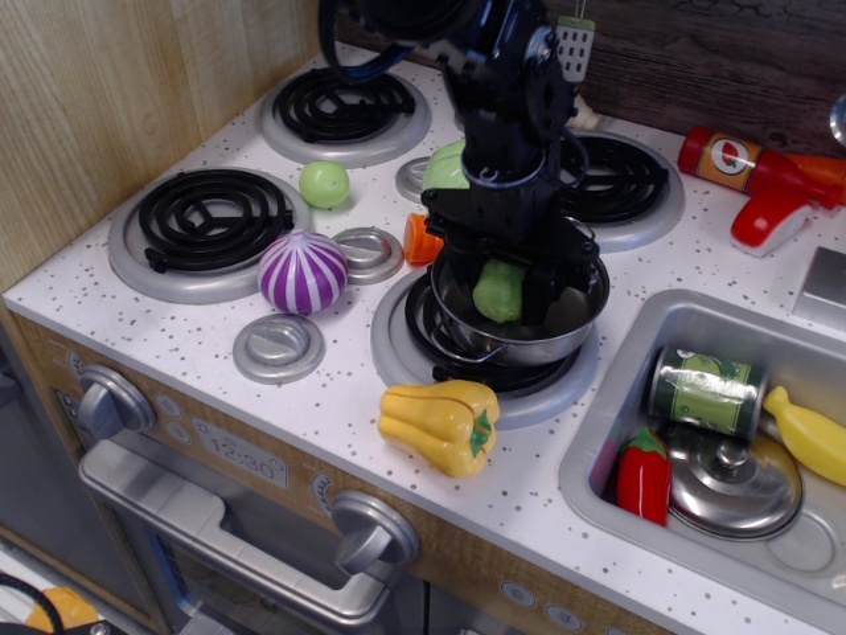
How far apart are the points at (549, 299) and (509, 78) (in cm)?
14.1
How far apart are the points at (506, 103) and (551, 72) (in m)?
0.025
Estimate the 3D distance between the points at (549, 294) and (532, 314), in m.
0.025
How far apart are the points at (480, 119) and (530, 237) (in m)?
0.077
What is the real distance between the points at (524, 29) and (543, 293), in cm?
15.1
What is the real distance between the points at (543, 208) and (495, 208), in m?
0.036
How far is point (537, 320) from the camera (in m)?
0.446
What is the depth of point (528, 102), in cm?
33.3
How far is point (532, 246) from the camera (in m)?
0.405
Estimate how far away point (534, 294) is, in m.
0.426
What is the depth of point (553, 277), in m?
0.413
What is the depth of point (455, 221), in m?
0.436
